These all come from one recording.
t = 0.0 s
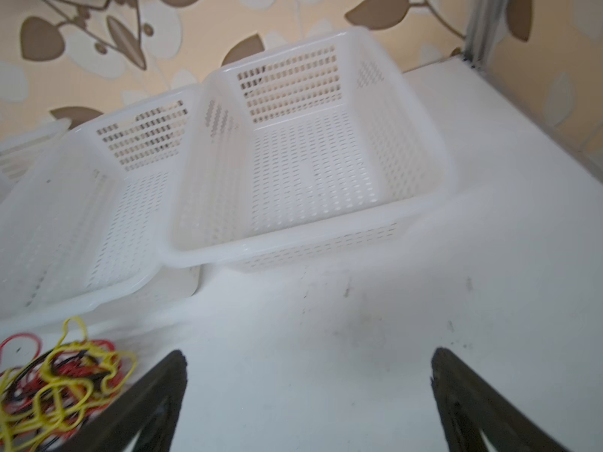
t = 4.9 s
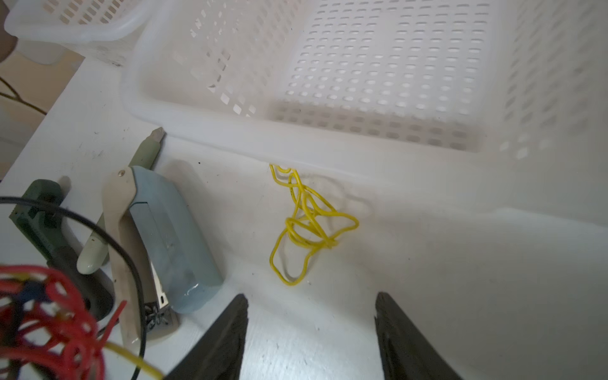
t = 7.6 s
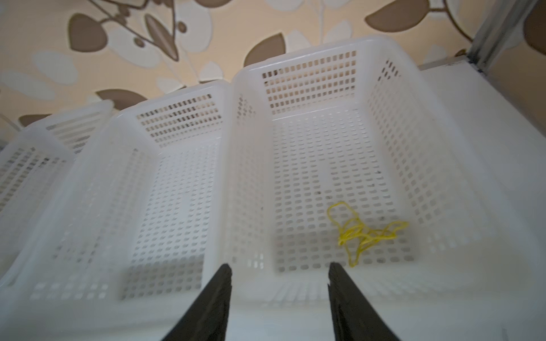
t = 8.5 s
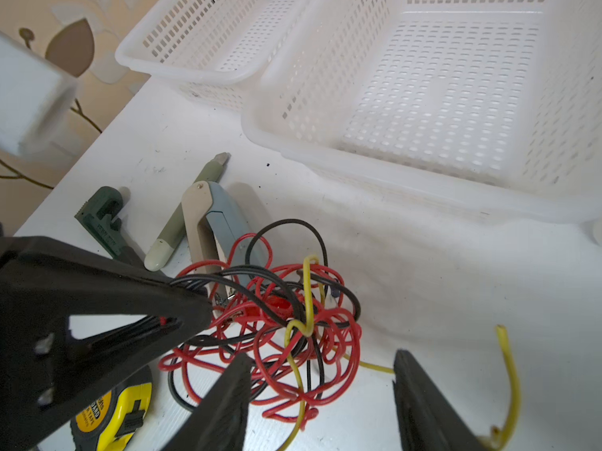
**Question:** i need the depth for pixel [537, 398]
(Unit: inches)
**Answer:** 7.0 in

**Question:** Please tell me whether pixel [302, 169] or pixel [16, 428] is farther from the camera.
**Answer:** pixel [302, 169]

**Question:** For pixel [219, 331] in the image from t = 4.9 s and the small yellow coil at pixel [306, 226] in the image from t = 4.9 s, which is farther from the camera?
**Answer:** the small yellow coil at pixel [306, 226] in the image from t = 4.9 s

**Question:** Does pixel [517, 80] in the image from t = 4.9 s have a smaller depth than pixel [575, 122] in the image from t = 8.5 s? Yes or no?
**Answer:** yes

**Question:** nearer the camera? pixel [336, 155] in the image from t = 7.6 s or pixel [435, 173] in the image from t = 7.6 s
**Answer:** pixel [435, 173] in the image from t = 7.6 s

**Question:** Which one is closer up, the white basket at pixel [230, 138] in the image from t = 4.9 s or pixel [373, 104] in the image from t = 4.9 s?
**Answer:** the white basket at pixel [230, 138] in the image from t = 4.9 s

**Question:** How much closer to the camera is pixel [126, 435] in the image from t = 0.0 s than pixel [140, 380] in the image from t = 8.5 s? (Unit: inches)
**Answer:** 7.7 in

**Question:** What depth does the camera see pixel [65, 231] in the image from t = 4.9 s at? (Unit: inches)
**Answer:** 10.5 in

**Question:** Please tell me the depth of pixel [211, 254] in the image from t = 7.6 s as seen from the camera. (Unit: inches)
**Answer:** 7.2 in

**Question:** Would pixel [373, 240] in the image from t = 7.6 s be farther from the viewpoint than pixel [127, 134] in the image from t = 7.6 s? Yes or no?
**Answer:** no

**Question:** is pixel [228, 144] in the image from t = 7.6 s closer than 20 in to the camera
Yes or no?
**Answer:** yes

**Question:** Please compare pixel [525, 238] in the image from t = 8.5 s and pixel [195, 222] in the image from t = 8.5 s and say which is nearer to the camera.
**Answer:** pixel [525, 238] in the image from t = 8.5 s

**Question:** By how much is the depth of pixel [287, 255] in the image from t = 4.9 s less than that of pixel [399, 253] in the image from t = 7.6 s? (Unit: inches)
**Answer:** 2.3 in

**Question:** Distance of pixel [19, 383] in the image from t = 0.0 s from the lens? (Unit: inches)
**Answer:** 9.7 in

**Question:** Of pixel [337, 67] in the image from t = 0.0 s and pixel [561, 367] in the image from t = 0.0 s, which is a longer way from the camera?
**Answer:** pixel [337, 67] in the image from t = 0.0 s

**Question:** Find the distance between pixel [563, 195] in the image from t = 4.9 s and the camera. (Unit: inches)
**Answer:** 2.2 in

